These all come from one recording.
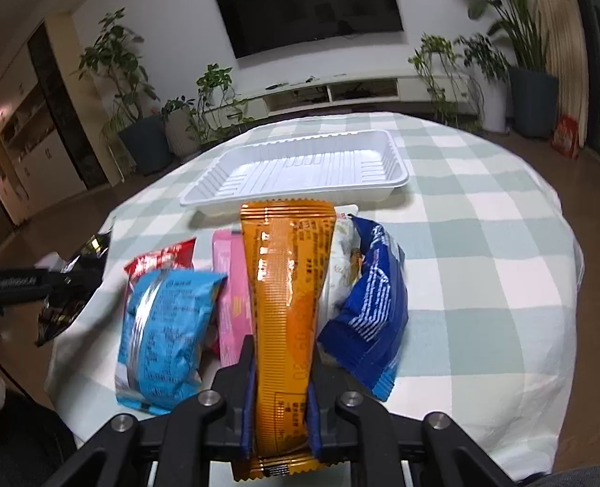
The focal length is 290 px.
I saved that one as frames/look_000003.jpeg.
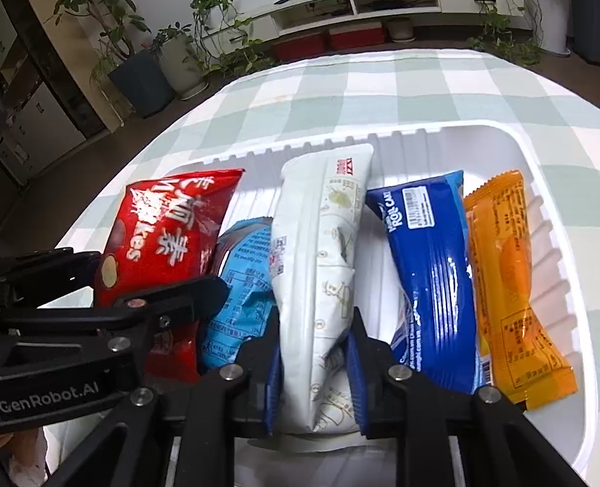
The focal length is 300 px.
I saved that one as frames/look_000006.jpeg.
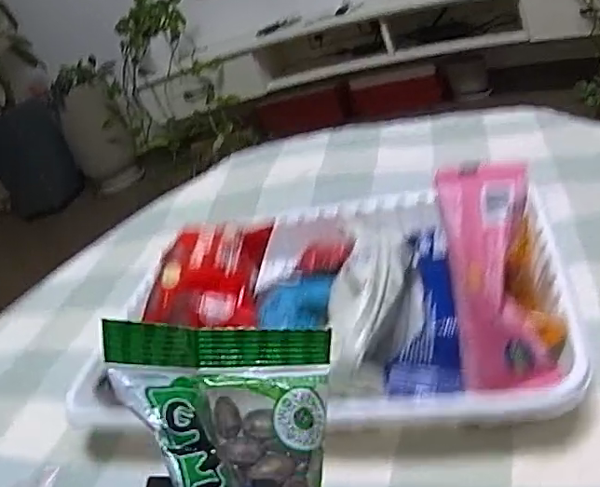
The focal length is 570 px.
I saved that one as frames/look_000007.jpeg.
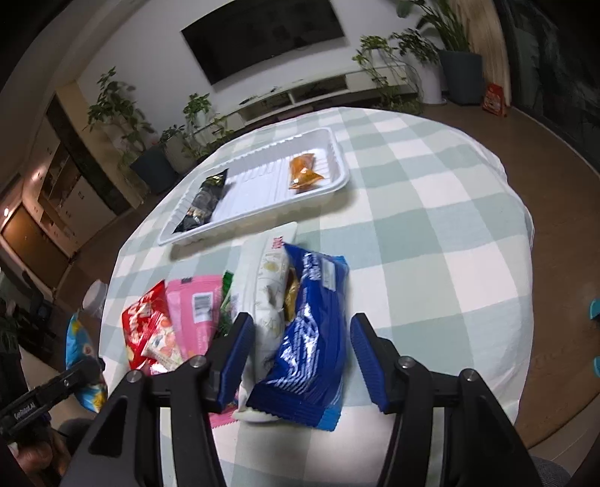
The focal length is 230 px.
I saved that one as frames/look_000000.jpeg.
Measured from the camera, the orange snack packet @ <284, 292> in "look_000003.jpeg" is 0.1 metres away.
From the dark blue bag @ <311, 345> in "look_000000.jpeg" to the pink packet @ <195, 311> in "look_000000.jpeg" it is 0.1 metres.
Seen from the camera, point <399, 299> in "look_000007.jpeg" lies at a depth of 0.3 metres.
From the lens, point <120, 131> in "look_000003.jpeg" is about 2.1 metres away.
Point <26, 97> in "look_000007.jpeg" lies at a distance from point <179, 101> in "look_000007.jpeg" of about 0.8 metres.
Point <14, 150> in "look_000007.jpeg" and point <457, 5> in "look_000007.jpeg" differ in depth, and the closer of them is point <457, 5> in "look_000007.jpeg".
